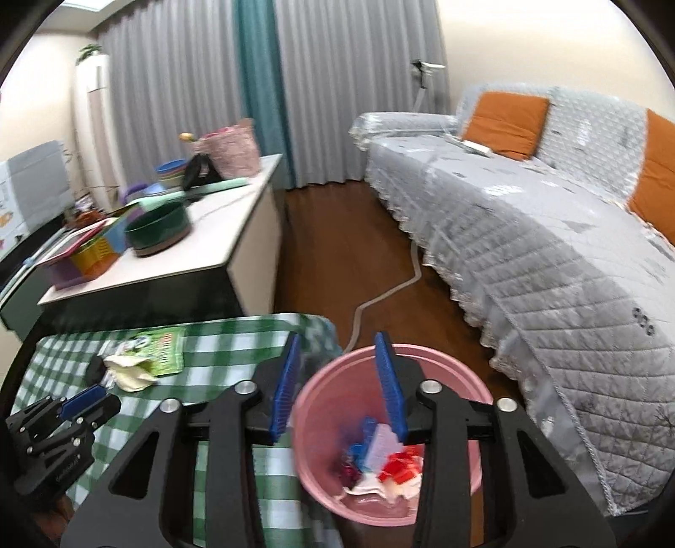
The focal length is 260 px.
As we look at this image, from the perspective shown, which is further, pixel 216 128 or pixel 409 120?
pixel 216 128

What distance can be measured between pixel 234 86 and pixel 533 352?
232.6cm

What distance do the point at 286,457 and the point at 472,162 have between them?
0.956 meters

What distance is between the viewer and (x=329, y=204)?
5.565 ft

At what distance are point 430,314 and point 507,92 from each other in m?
1.261

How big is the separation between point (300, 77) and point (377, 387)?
2.129 meters

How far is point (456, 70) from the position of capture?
1418 millimetres

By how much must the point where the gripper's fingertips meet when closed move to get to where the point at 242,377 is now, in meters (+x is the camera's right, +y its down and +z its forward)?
(-0.118, 0.089, 0.159)

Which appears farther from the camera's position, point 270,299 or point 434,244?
point 434,244

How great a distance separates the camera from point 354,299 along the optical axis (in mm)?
888

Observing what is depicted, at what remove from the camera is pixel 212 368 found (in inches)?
11.84

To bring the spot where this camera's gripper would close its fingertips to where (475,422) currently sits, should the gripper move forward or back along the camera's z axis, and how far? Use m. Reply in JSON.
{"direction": "back", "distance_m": 0.067}

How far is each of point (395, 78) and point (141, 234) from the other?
218.4 cm

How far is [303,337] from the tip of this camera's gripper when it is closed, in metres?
0.267

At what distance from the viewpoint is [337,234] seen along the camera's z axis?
1.317 metres

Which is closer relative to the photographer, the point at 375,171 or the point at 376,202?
the point at 375,171

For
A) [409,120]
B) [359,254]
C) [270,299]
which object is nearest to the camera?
[270,299]

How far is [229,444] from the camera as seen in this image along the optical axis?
2.07 inches

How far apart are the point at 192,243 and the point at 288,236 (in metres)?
0.964

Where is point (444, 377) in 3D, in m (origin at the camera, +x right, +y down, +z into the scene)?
(0.152, 0.143, 0.327)

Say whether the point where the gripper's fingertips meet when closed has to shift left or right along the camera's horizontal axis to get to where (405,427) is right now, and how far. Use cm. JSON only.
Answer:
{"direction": "right", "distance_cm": 1.8}

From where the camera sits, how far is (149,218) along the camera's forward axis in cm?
44.0

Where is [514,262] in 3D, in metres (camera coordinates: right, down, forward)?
(0.357, -0.028, 0.432)

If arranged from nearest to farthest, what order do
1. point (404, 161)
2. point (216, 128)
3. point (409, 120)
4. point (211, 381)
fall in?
point (211, 381) < point (404, 161) < point (409, 120) < point (216, 128)

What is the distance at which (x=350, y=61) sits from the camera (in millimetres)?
1529

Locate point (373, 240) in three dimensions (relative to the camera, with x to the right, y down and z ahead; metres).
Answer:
(0.173, -0.170, 1.222)

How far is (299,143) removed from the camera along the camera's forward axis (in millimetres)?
1894
